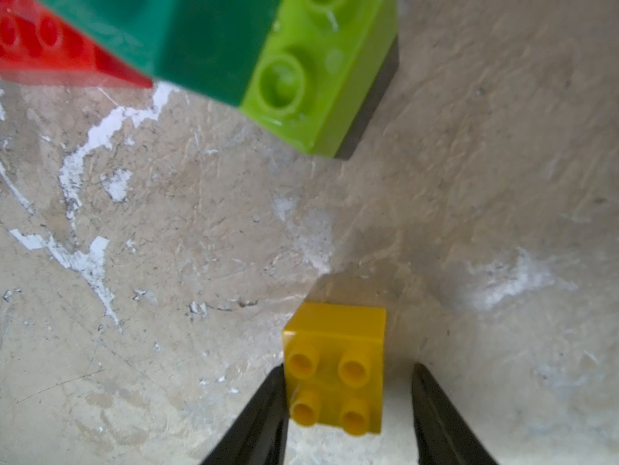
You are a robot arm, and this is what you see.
From the camera's view, the yellow brick at 332,336 is not on which side of the red lego brick at 38,57: right or left?
Answer: Left
Does nudging the red lego brick at 38,57 on its right side, as the camera sees it, move it farther or closer, relative to the yellow brick at 332,336?
Answer: Farther
If the photo is trimmed a little at a time from the bottom, which of the red lego brick at 38,57 or the yellow brick at 332,336 gets cut off first?
Answer: The yellow brick
In a top-to-bottom list of what's in the photo, would the yellow brick at 332,336 be placed after the red lego brick at 38,57?
Answer: Yes
